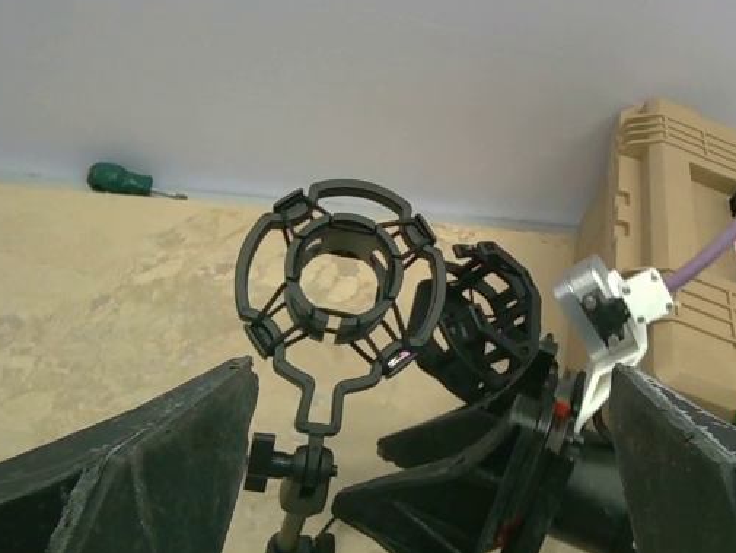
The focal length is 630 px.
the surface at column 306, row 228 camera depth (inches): 11.6
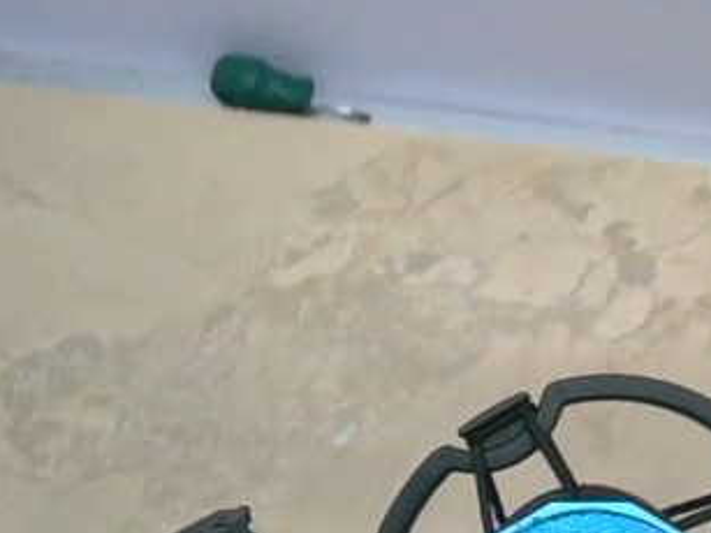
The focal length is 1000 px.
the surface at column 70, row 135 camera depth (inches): 25.1
